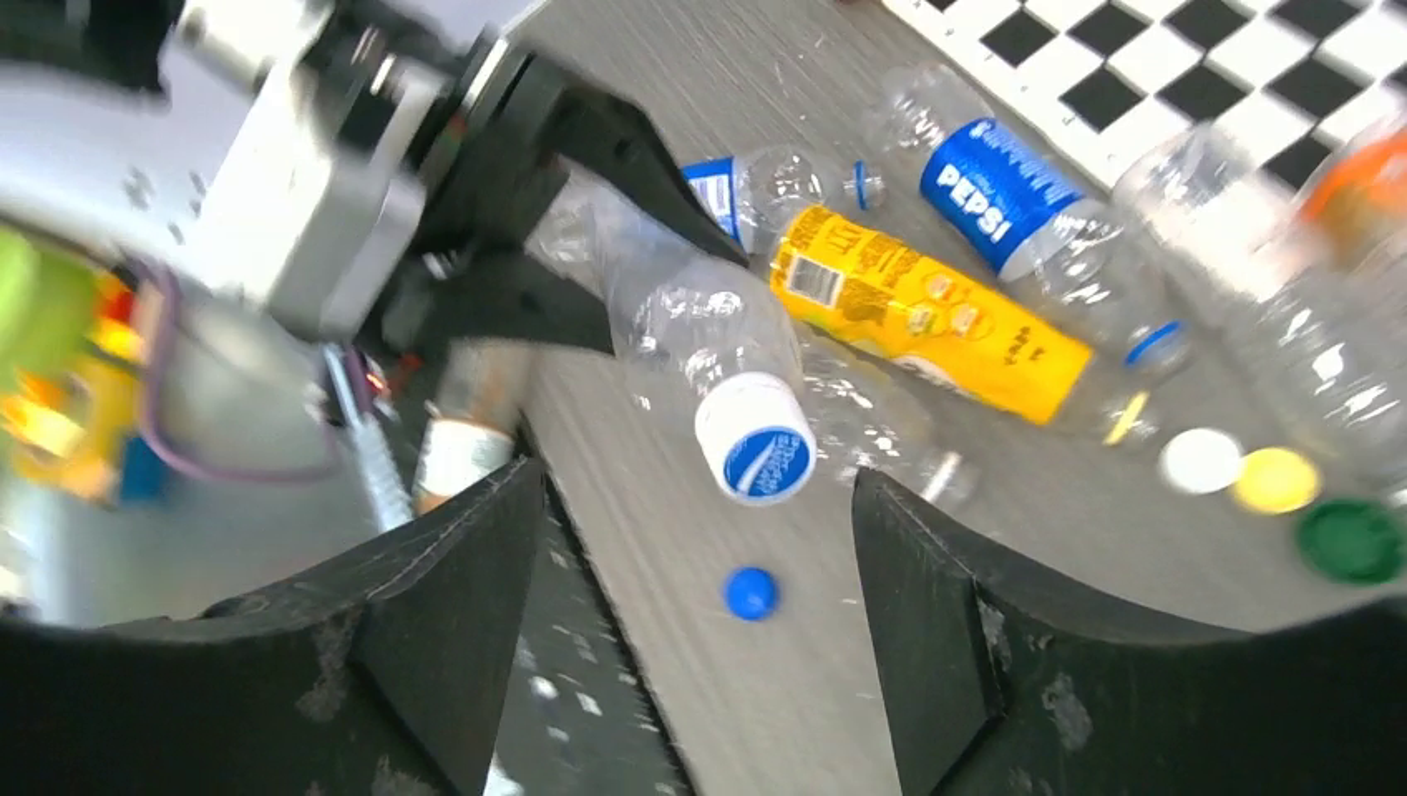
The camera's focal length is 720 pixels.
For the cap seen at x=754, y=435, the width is 3.0 centimeters.
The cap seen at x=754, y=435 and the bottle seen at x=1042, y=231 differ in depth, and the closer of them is the cap.
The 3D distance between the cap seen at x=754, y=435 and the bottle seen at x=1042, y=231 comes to 25.9 centimeters.
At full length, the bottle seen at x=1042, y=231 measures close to 22.1 centimeters.
